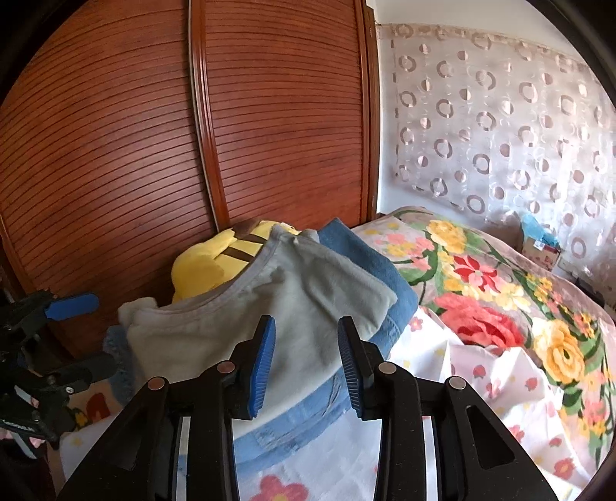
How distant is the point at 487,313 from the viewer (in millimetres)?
580

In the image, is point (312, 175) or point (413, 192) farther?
point (413, 192)

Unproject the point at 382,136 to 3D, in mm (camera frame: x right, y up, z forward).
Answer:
(673, 1134, 1808)

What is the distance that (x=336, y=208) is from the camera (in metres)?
1.031

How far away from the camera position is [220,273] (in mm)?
478

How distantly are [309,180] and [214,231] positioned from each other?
402 mm

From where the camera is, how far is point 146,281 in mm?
599

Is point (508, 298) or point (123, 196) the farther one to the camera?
point (508, 298)

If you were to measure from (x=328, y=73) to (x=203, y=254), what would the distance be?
0.779 meters

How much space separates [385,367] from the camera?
7.7 cm

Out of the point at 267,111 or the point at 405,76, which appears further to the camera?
the point at 405,76

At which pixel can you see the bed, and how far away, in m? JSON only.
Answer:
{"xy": [500, 366], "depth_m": 0.336}

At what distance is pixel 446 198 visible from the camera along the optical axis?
1.627 m

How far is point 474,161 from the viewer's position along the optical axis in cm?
131.3

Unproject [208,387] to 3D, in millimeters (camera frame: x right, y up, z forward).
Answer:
(-31, -39, 69)

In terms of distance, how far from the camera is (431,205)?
5.783ft

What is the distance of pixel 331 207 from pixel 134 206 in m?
0.753

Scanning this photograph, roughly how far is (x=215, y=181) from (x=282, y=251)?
1.655ft
